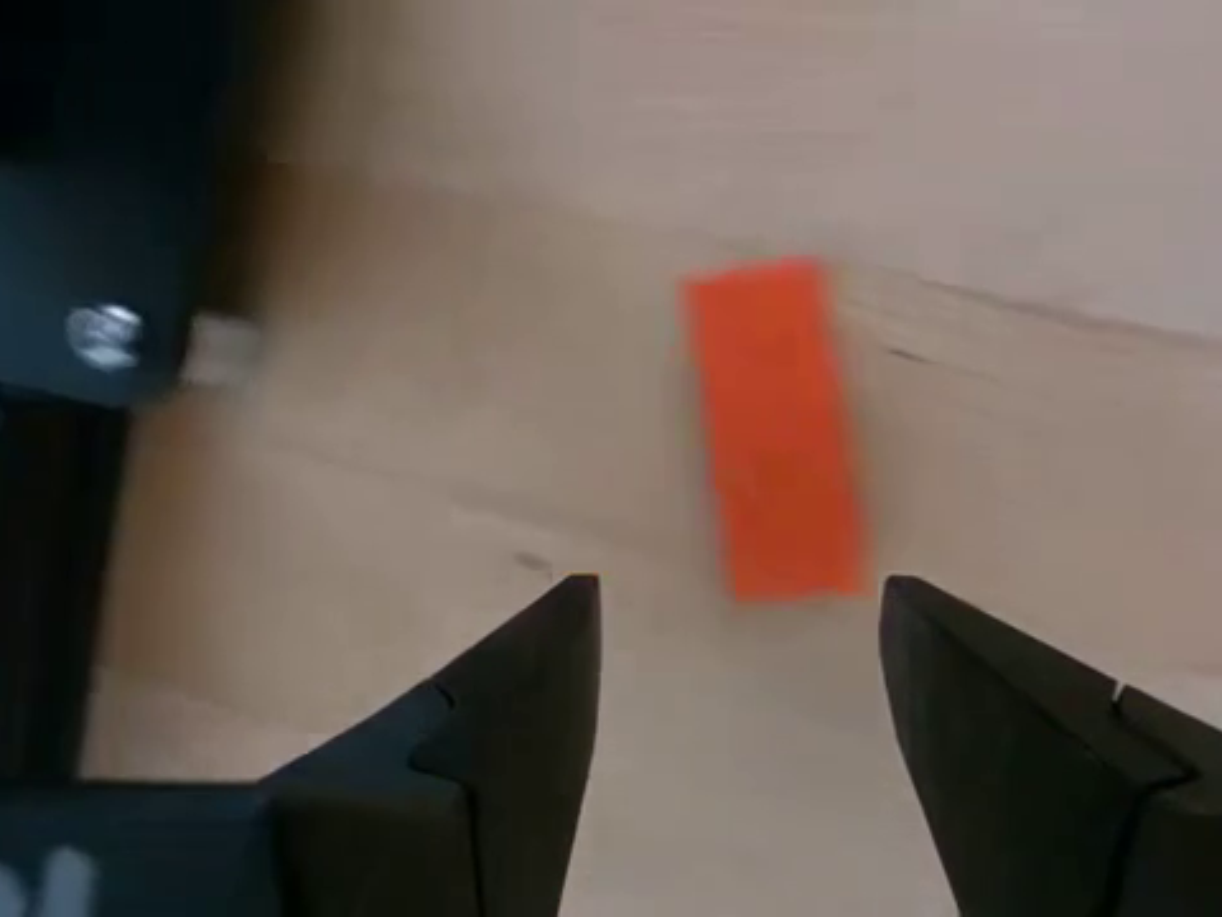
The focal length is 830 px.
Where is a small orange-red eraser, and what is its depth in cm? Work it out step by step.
Position in the image: (762, 332)
Edge pixels: (754, 265), (801, 595)
Span in pixels = sqrt((801 - 754)**2 + (595 - 265)**2) = 333 px
True span ~ 5.1 cm
Distance from the camera = focal length * true span / span in pixels = 830 * 5.1 / 333 = 12.7 cm
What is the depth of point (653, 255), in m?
0.130
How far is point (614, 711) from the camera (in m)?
0.137
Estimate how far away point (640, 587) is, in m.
0.134
